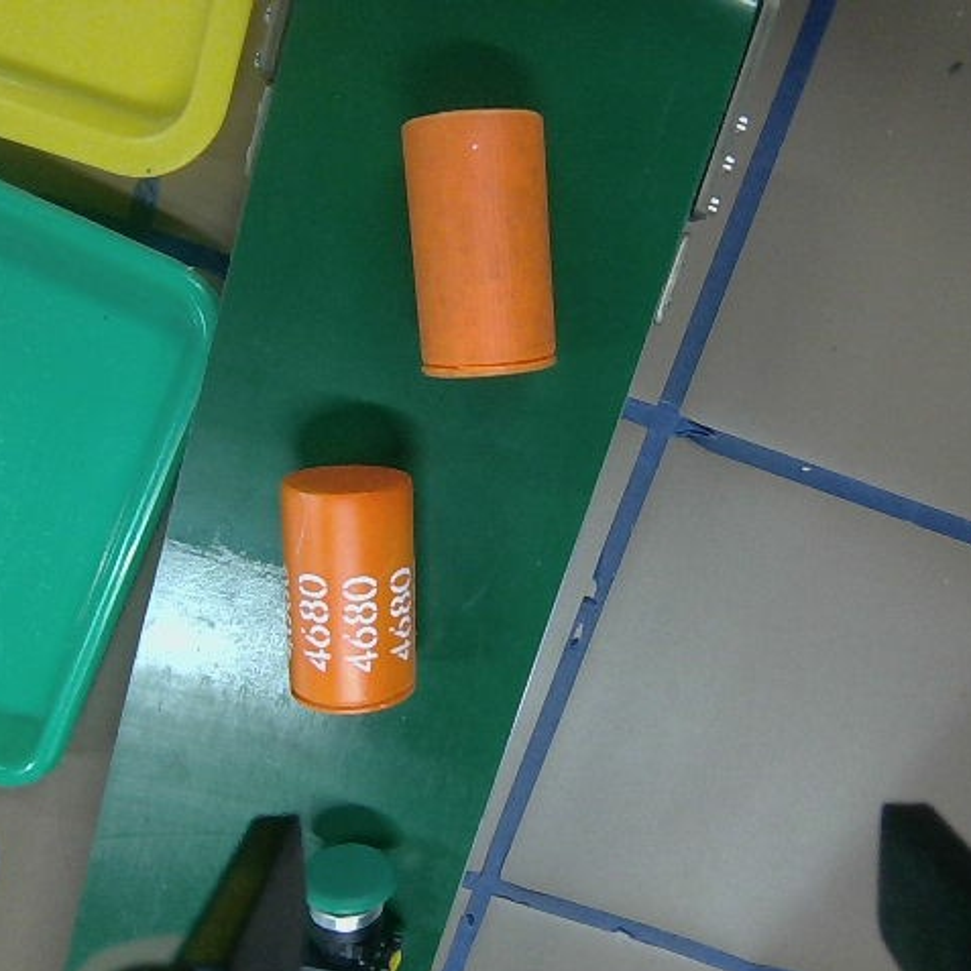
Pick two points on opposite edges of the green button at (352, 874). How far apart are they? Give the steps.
True size ≈ 2.7 cm
Edges: (352, 843), (352, 915)
Size in pixels = 915 - 843 = 72 px
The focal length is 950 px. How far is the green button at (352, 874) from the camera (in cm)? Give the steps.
Distance = focal length * true size / size in pixels = 950 * 2.7 / 72 = 35.6 cm
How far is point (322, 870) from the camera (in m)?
0.37
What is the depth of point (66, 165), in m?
0.39
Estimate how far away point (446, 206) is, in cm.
29.7
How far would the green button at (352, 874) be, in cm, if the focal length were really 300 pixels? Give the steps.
Distance = focal length * true size / size in pixels = 300 * 2.7 / 72 = 11.2 cm
